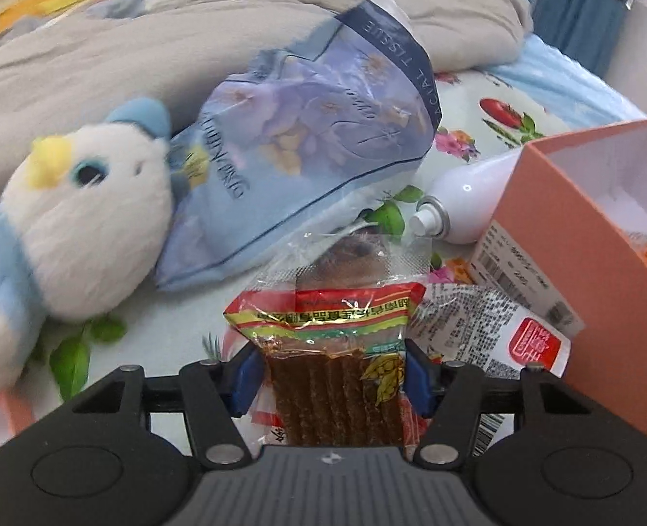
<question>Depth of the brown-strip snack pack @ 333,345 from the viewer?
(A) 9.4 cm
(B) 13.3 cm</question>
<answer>B</answer>
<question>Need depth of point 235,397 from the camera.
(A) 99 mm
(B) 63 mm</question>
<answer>A</answer>
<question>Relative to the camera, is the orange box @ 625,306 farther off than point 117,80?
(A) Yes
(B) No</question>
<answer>B</answer>
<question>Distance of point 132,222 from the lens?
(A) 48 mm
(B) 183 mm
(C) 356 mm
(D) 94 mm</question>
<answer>B</answer>
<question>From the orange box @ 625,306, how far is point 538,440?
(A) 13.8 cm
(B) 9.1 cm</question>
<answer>A</answer>
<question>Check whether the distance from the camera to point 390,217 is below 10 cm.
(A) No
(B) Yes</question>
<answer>A</answer>
